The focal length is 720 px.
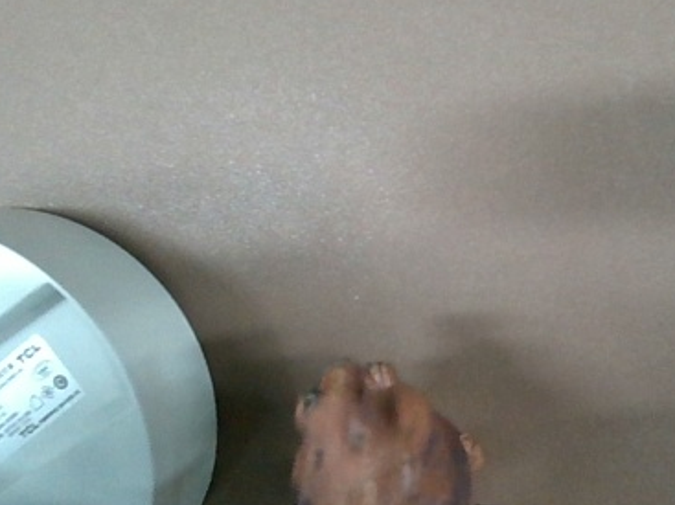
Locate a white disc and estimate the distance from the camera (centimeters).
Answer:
(13, 432), 19.4 centimeters

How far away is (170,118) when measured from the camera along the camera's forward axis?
0.202 m

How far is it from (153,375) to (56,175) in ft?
0.218

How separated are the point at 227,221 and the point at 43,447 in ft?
0.243

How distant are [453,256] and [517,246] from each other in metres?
0.017

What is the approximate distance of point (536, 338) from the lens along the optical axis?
182 mm

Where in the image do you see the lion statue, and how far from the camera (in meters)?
(387,493), 0.123 meters

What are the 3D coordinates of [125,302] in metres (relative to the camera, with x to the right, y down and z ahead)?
(-0.053, 0.013, 0.190)

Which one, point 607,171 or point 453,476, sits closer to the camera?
point 453,476

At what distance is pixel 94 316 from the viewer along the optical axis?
179 mm

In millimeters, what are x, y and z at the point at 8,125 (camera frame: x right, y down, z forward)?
(-90, -34, 214)

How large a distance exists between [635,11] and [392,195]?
74 millimetres

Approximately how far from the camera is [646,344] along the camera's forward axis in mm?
175

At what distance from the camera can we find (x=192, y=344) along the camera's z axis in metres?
0.205

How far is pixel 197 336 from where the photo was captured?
0.681ft

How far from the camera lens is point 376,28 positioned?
184 millimetres

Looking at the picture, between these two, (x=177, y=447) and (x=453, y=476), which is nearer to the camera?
(x=453, y=476)

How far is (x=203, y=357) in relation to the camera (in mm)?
207

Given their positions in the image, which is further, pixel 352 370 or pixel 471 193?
pixel 471 193
